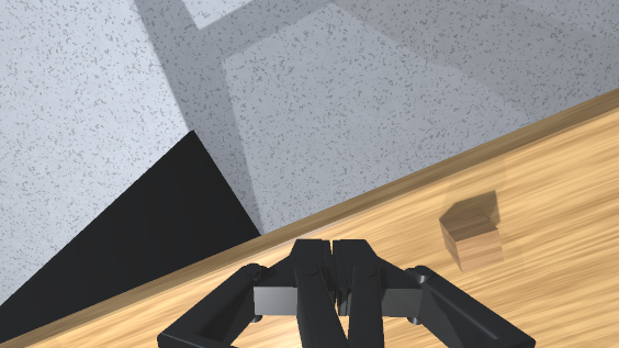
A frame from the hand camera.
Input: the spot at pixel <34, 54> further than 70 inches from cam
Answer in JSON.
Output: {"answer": false}
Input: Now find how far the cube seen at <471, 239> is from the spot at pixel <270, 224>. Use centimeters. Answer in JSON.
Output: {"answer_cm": 118.6}
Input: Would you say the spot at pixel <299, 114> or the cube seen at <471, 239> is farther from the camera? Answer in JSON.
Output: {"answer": "spot at pixel <299, 114>"}
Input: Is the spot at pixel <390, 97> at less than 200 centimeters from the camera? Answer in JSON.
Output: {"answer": true}
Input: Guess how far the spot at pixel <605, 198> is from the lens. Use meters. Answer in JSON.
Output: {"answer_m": 0.268}
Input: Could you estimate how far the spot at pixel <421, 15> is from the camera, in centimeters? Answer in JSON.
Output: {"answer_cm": 105.3}
